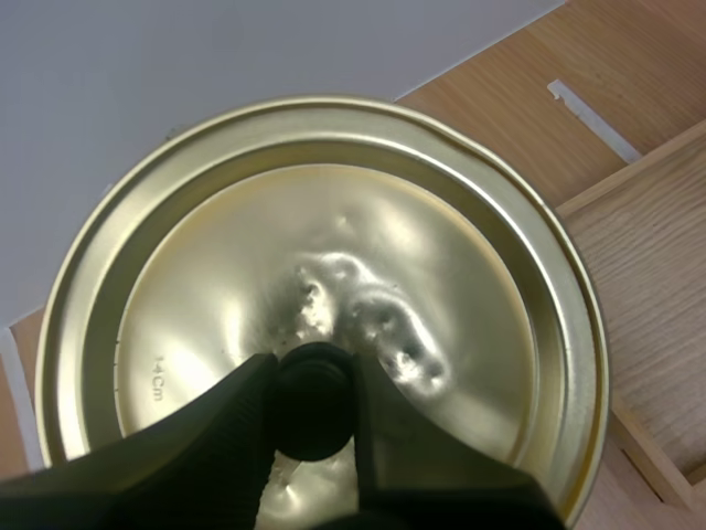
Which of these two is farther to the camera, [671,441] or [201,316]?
[671,441]

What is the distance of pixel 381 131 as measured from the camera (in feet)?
0.446

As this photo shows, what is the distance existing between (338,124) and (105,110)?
19.5cm

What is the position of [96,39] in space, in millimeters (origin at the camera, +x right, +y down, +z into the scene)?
(-152, -129, 244)

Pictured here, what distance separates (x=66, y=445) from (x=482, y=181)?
15.4 cm

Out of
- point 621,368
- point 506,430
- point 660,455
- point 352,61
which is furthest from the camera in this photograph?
point 352,61

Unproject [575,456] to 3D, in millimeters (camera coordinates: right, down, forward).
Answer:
(65, 58, 128)

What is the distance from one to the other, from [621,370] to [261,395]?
0.727 feet

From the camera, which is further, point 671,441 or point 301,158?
point 671,441

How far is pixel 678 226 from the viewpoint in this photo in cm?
26.4

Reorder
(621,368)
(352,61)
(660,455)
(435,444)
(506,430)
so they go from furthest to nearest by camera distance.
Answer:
(352,61)
(621,368)
(660,455)
(506,430)
(435,444)

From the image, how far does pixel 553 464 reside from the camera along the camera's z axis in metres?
0.129

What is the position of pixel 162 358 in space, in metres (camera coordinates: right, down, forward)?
(-0.066, 0.031, 0.141)

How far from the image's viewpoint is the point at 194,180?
0.138 metres

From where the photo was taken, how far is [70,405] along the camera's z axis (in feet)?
0.436

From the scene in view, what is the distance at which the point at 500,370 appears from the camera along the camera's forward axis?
0.140 metres

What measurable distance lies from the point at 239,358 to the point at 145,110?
0.653 ft

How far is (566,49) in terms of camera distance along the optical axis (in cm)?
33.4

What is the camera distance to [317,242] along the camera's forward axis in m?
0.143

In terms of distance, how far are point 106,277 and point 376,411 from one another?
103 millimetres

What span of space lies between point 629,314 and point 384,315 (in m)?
0.188

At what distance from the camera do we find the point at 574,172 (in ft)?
0.975

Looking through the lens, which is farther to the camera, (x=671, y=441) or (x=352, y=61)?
(x=352, y=61)
